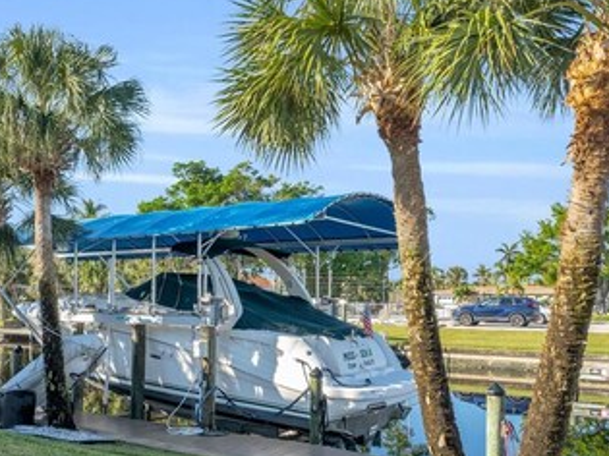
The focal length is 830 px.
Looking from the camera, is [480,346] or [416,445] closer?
[416,445]

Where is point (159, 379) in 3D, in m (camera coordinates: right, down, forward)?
(-2.87, 3.00, 16.11)

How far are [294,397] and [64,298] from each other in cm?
674

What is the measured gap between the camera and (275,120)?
7960 millimetres

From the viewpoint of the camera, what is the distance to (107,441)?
1164 cm

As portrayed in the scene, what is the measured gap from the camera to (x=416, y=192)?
728 centimetres

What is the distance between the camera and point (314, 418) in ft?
41.9

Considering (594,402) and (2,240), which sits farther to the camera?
(594,402)

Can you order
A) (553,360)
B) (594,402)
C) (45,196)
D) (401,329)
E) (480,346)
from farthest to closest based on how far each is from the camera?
(401,329) → (480,346) → (594,402) → (45,196) → (553,360)

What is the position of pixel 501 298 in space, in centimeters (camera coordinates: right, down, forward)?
(1049, 383, 4533)

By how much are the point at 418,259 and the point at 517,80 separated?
167cm

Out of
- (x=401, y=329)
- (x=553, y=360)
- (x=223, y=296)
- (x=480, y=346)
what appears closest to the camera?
(x=553, y=360)

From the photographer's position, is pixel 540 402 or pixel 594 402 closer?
pixel 540 402

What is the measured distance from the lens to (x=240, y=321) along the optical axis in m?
15.0

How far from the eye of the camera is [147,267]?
33844 millimetres

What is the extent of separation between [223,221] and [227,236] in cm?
231

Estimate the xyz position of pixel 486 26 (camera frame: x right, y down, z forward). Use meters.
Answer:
(1.28, -1.43, 6.16)

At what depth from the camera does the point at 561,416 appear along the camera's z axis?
20.6 feet

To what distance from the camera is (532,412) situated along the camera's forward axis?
6436 mm

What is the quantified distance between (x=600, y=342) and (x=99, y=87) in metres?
24.3

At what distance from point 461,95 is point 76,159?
8.13 metres

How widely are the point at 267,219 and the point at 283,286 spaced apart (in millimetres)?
4563

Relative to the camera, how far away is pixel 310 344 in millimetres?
14100
